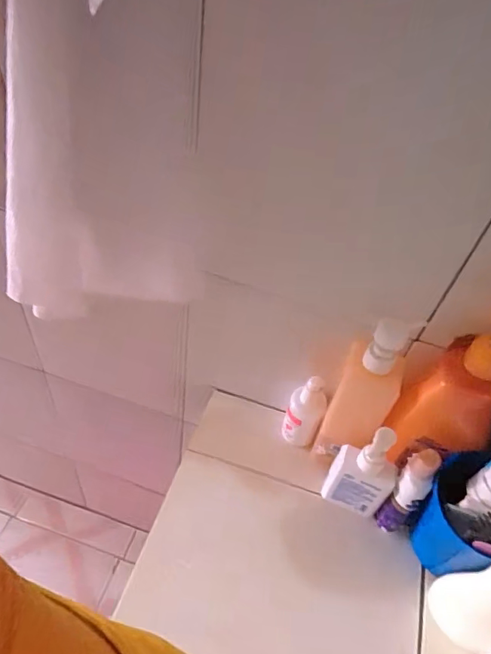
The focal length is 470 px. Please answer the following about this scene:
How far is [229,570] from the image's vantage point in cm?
51.5

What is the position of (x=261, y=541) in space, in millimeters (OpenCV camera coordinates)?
(18, 243, 532)

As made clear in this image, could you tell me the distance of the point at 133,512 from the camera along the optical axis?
3.294 feet

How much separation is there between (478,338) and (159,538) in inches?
15.44

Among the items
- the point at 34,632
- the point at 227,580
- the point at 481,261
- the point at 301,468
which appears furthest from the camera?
the point at 301,468

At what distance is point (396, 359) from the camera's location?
44.7cm

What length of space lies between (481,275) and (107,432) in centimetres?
69.0

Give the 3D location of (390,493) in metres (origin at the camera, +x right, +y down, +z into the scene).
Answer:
(0.155, 0.178, 0.502)

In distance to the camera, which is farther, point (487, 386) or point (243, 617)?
point (243, 617)

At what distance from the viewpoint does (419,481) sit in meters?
0.472

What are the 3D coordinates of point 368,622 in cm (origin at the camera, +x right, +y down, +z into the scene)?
(12.4, 29.6, 47.1)

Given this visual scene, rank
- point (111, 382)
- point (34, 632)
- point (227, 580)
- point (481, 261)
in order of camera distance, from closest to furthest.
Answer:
point (34, 632), point (481, 261), point (227, 580), point (111, 382)

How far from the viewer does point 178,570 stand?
0.510 m

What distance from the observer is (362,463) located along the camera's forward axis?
0.499 m

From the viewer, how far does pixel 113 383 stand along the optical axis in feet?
2.462

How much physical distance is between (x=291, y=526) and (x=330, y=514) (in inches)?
1.91

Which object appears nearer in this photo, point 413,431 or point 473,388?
point 473,388

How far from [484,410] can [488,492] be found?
3.09 inches

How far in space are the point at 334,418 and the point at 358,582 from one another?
170 mm

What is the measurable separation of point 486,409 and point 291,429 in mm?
242

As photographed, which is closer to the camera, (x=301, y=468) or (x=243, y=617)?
(x=243, y=617)

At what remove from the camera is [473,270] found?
1.342ft

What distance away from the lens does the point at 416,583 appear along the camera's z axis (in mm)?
496
